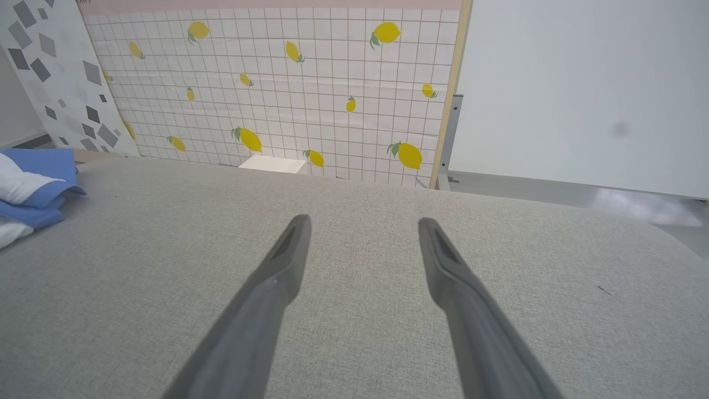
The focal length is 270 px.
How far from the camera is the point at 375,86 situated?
0.82 metres

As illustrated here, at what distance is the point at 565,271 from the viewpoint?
0.29 meters

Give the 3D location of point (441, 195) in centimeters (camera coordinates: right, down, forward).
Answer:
(13.2, -0.3, 42.3)

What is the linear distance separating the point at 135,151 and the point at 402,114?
1150 mm

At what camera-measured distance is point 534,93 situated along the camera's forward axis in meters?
0.90

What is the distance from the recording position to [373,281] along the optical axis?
27.0cm

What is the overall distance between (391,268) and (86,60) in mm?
1384

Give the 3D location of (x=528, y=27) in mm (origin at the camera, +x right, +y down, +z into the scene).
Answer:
(524, -515, 813)

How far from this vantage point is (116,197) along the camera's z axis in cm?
39.3

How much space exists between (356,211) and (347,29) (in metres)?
0.62

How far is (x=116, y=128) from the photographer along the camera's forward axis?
3.684 feet

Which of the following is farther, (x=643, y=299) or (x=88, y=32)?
(x=88, y=32)

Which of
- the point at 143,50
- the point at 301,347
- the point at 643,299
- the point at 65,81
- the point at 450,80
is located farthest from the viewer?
the point at 65,81

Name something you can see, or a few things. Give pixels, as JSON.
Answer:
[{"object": "garment", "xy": [32, 189]}]

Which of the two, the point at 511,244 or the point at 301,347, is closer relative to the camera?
the point at 301,347

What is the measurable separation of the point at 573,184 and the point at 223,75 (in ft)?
4.36

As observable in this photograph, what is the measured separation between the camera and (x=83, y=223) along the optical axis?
34.0cm

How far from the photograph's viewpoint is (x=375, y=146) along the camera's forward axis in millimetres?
926
